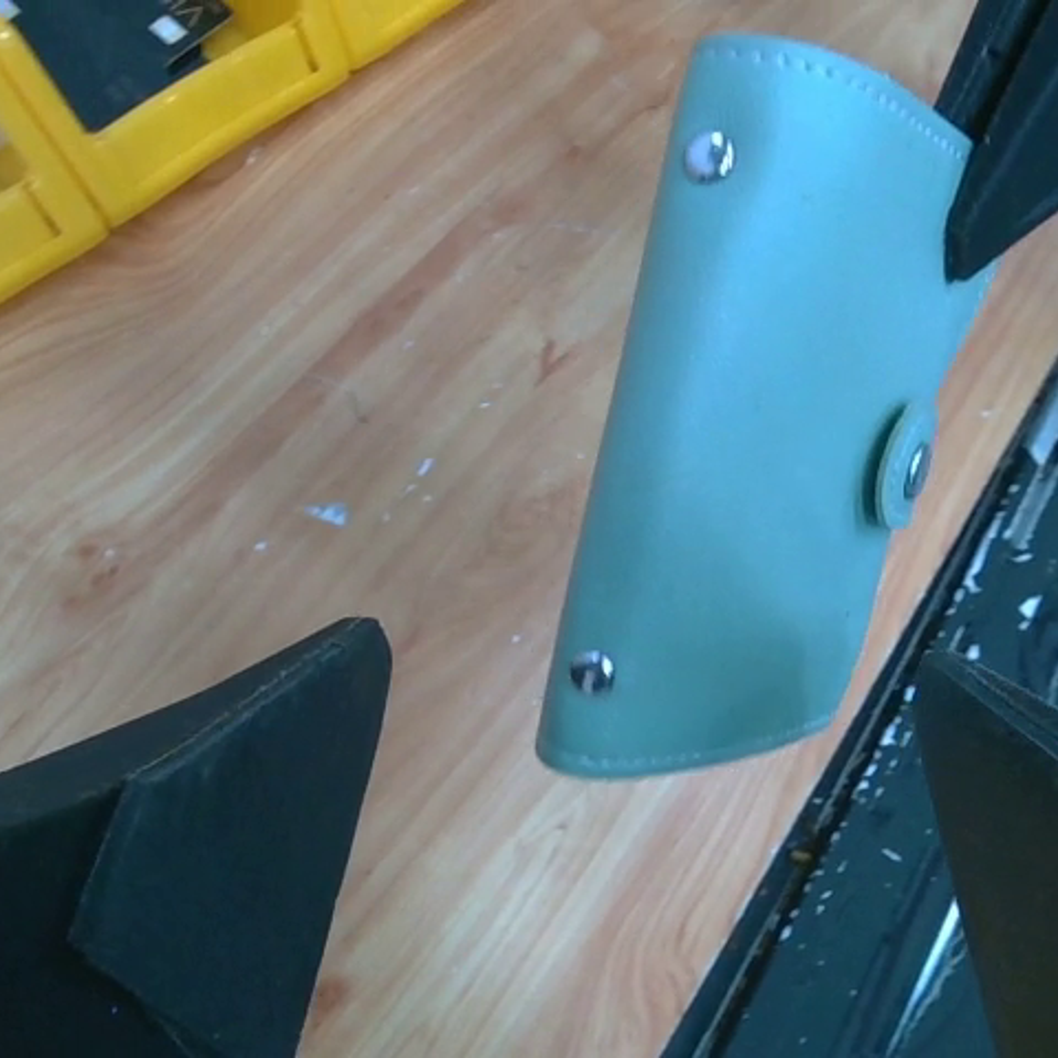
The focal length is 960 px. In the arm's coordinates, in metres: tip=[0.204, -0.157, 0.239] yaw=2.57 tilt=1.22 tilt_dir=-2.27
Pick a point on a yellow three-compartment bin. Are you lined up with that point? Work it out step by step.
Yellow three-compartment bin: pixel (60, 181)
Where the gripper would land if lowered vertically: (633, 657)
Error right in the image: about -0.153 m
Error up in the image: about 0.184 m
Image right, in the arm's axes = (cos(yaw), sin(yaw)) = (cos(2.57), sin(2.57)) = (-0.841, 0.541)
Image up, in the arm's axes = (-sin(yaw), cos(yaw)) = (-0.541, -0.841)
Move = error right * image right + error up * image up = -0.153 * (-0.841, 0.541) + 0.184 * (-0.541, -0.841) = (0.029, -0.238) m
Goal = tip + move = (0.204, -0.157) + (0.029, -0.238) = (0.233, -0.395) m
Length of the move = sqrt(0.029^2 + (-0.238)^2) = 0.240 m
Lined up (within 0.02 m)? 0.240 >= 0.02, so no
